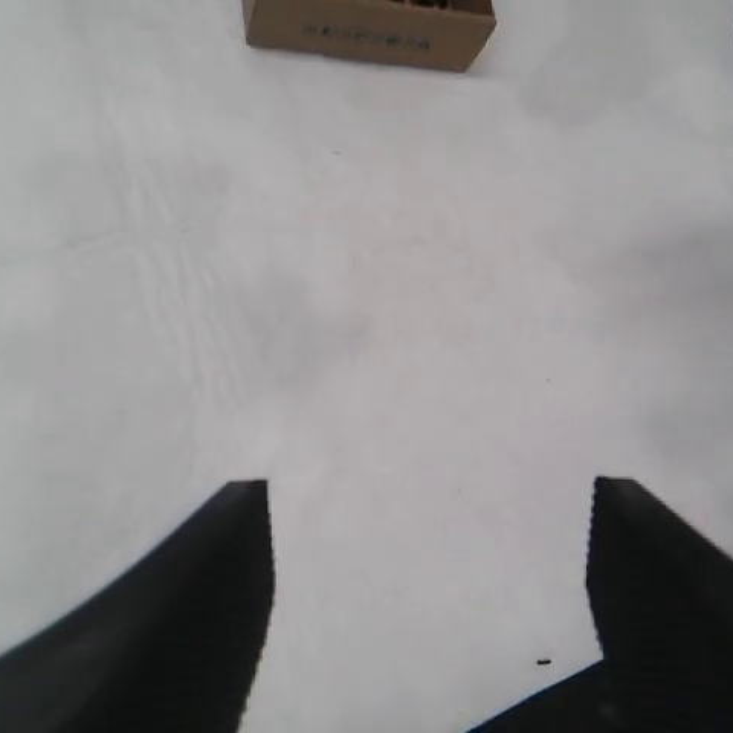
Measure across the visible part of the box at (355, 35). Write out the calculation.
Physical size ≈ 14.7 cm
Endpoints: (246, 35), (489, 35)
Size in pixels = 489 − 246 = 243 px
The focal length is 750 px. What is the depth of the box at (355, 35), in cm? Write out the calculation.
Distance = focal length × physical size / size in pixels = 750 × 14.7 / 243 = 45.4 cm
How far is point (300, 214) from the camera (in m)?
0.439
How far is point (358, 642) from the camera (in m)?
0.385
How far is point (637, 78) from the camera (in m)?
0.562
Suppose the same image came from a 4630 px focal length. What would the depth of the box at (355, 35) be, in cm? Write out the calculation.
Distance = focal length × physical size / size in pixels = 4630 × 14.7 / 243 = 280.1 cm
